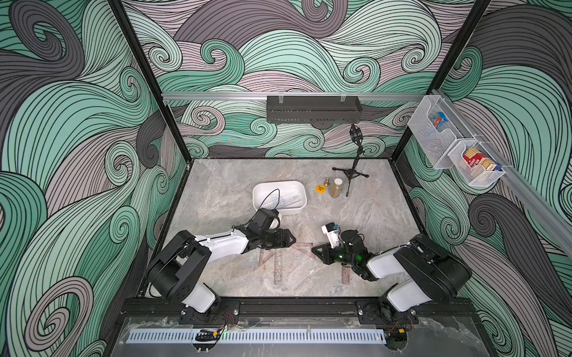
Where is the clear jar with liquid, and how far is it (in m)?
(336, 189), 1.005 m
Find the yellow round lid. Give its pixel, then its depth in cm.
(319, 188), 109.9 cm
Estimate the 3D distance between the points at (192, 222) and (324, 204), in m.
0.612
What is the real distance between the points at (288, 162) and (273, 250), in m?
0.515
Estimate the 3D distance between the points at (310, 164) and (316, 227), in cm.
38.6
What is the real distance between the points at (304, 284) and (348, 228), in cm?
31.2
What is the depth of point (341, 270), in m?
0.845
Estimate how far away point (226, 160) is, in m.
1.234
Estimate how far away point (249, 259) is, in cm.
87.1
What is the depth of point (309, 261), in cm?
86.6
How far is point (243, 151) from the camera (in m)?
1.232
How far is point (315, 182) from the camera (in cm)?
112.7
